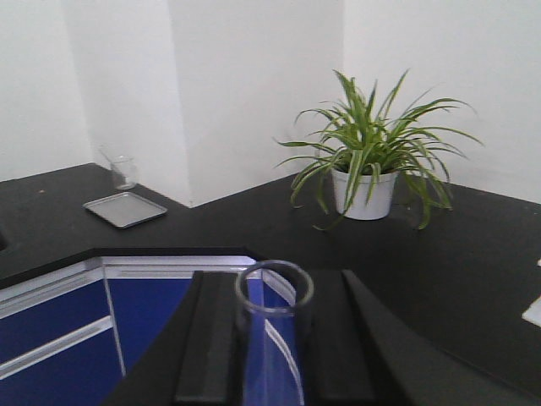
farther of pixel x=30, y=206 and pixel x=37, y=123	pixel x=37, y=123
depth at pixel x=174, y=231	1.07 metres
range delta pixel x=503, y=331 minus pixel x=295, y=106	-0.72 metres
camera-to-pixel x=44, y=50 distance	1.48 metres
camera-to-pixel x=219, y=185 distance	1.25 metres
